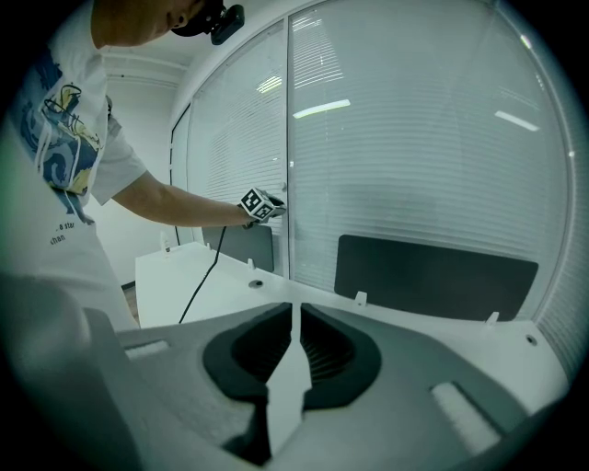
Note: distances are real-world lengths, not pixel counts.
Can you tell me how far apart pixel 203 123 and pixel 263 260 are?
1232 mm

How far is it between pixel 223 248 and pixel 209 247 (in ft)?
0.663

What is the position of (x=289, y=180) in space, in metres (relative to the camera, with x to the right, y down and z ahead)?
(-0.024, -0.220, 0.556)

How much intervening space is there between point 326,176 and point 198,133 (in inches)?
49.53

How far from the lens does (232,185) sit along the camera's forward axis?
2.487 ft

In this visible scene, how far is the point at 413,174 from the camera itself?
322 millimetres

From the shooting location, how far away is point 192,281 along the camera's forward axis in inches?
22.67

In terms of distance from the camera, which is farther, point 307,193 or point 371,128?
point 307,193

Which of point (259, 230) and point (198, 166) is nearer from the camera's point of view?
point (259, 230)

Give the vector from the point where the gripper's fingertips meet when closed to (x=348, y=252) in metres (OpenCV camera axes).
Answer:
(0.186, 0.010, 0.343)

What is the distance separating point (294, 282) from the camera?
610 millimetres

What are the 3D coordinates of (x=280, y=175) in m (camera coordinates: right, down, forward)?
(-0.065, -0.253, 0.572)

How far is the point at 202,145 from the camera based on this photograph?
0.894m

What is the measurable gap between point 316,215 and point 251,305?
41.8 centimetres

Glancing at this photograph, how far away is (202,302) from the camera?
1.511ft

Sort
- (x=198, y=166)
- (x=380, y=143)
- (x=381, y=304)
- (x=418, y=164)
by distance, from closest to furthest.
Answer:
(x=418, y=164), (x=380, y=143), (x=381, y=304), (x=198, y=166)

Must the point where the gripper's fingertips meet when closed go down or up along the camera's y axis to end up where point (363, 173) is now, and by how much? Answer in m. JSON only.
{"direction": "up", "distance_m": 0.250}

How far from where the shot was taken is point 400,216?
0.369 m

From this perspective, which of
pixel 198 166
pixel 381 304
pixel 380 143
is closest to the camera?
pixel 380 143

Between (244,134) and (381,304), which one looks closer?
(381,304)

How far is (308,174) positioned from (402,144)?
1.114 feet

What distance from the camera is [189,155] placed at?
1063 millimetres

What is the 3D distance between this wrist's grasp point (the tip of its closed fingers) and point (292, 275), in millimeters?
556

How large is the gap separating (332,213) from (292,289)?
350 millimetres

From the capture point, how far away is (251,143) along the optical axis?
24.54 inches

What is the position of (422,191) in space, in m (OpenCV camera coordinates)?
(0.378, -0.124, 0.317)

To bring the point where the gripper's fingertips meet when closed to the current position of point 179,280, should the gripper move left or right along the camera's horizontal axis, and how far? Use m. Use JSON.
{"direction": "left", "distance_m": 0.587}
